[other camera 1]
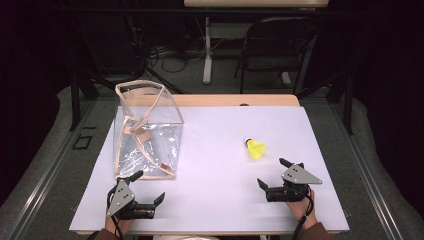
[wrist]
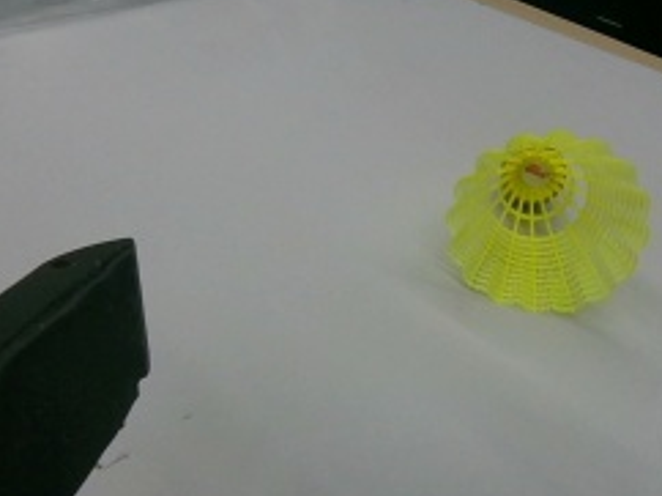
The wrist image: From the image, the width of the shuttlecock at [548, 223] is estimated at 64 millimetres.
